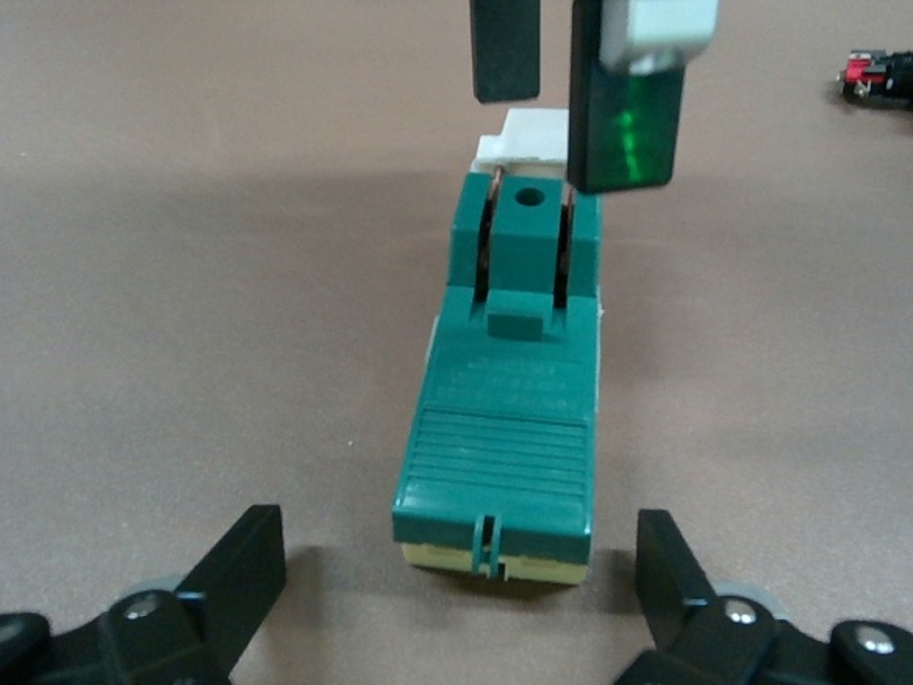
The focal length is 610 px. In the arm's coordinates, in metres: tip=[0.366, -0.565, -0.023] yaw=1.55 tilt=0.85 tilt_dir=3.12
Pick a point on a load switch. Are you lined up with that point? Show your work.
Load switch: pixel (502, 387)
Going straight down, the gripper lands at: (459, 545)
Error right in the image ≈ 0.013 m
Error up in the image ≈ 0.022 m
Image right, in the arm's axes = (cos(yaw), sin(yaw)) = (cos(1.55), sin(1.55)) = (0.021, 1.000)
Image up, in the arm's axes = (-sin(yaw), cos(yaw)) = (-1.000, 0.021)
Move = error right × image right + error up × image up = 0.013 × (0.021, 1.000) + 0.022 × (-1.000, 0.021) = (-0.022, 0.013) m
Goal = tip + move = (0.366, -0.565) + (-0.022, 0.013) = (0.344, -0.552) m
Distance to move = √((-0.022)² + 0.013²) = 0.026 m
Lined up (within 0.02 m)? 0.026 ≥ 0.02, so no
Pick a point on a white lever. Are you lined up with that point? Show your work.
White lever: pixel (530, 139)
Going straight down, the gripper lands at: (459, 545)
Error right in the image ≈ 0.022 m
Error up in the image ≈ 0.103 m
Image right, in the arm's axes = (cos(yaw), sin(yaw)) = (cos(1.55), sin(1.55)) = (0.021, 1.000)
Image up, in the arm's axes = (-sin(yaw), cos(yaw)) = (-1.000, 0.021)
Move = error right × image right + error up × image up = 0.022 × (0.021, 1.000) + 0.103 × (-1.000, 0.021) = (-0.103, 0.024) m
Goal = tip + move = (0.366, -0.565) + (-0.103, 0.024) = (0.263, -0.541) m
Distance to move = √((-0.103)² + 0.024²) = 0.106 m
Lined up (within 0.02 m)? 0.106 ≥ 0.02, so no
